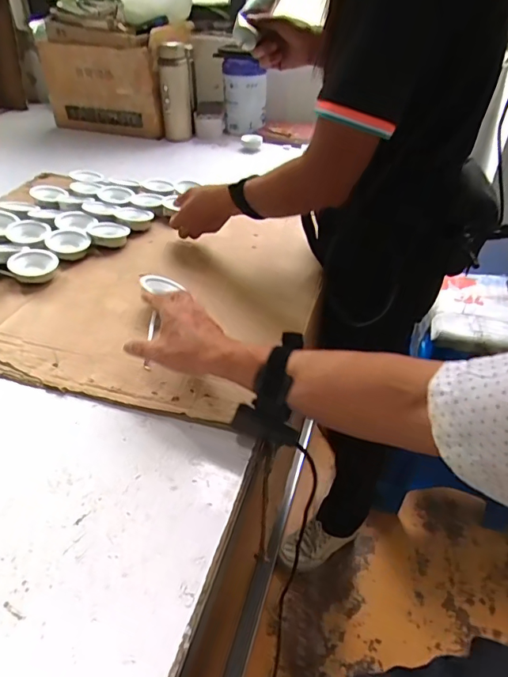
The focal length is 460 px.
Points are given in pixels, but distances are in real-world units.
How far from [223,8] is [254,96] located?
0.346m

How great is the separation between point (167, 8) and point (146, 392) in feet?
4.684

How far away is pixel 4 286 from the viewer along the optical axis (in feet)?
2.448

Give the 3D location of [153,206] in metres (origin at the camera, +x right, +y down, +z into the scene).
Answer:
(-0.208, -0.273, 0.956)

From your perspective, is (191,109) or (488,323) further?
(191,109)

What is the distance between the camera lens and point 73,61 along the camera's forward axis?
1.363 m

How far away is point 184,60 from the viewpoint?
1294mm

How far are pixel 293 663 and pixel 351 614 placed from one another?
176 mm

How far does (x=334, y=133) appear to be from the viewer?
0.523 metres

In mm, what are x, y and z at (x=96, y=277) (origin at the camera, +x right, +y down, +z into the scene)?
(-258, -101, 762)

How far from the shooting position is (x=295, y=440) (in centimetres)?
48.4

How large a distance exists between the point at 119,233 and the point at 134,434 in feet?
1.535

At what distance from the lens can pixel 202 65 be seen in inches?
58.12

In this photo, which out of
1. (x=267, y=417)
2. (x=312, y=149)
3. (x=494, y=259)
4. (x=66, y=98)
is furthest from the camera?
(x=66, y=98)

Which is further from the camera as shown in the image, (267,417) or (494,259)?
(494,259)

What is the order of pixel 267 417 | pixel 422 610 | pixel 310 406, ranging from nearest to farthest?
pixel 310 406, pixel 267 417, pixel 422 610

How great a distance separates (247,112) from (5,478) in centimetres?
135.5

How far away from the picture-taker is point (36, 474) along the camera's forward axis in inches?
18.66

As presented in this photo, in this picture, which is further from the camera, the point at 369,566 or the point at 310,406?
the point at 369,566

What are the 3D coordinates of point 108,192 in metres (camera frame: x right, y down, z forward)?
(-0.312, -0.312, 0.992)

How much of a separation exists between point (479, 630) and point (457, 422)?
1.035 metres

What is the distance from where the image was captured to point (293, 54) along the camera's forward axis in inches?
31.66

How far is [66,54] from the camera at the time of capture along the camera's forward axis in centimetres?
135.6
